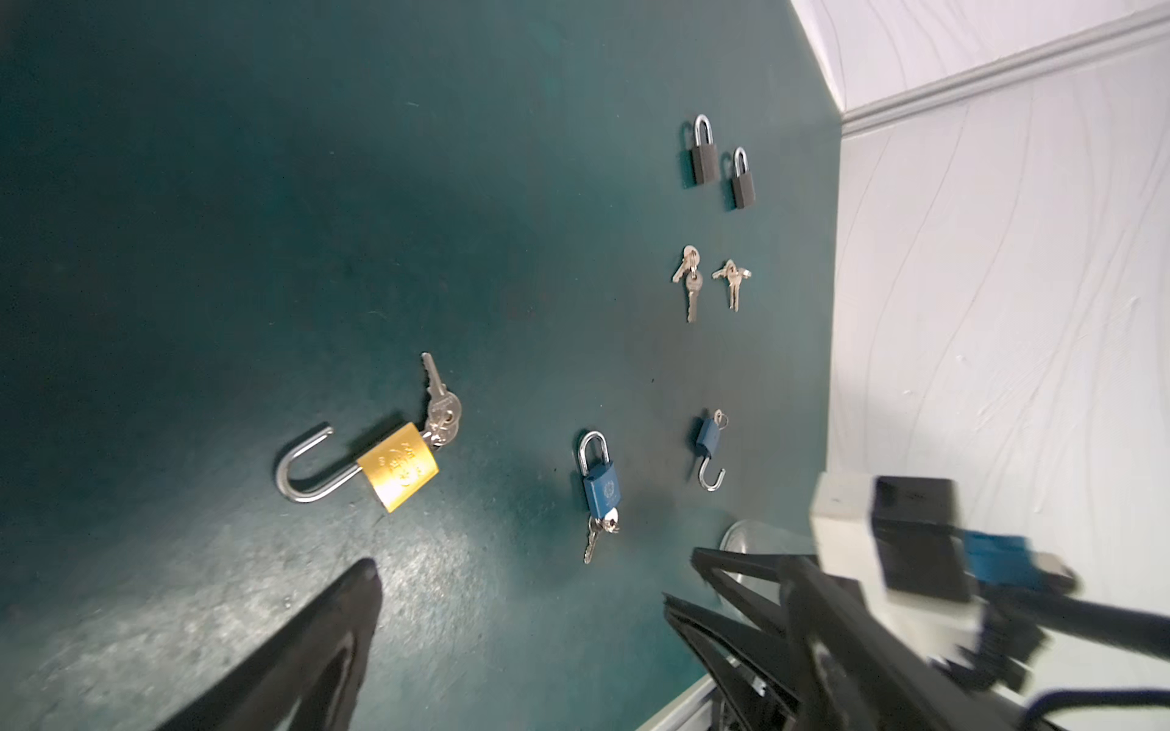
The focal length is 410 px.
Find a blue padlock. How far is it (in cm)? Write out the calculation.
Pixel: (603, 491)
Endpoints: (589, 432), (612, 531)
Size in pixels = √((612 − 589)² + (531 − 432)²) = 102 px
True size ≈ 6.4 cm
Distance = focal length × true size ÷ size in pixels = 410 × 6.4 ÷ 102 = 25.7 cm
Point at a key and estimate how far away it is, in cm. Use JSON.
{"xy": [692, 278], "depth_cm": 34.2}
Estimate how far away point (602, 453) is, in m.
0.263
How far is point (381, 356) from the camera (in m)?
0.169
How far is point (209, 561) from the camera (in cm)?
13.2
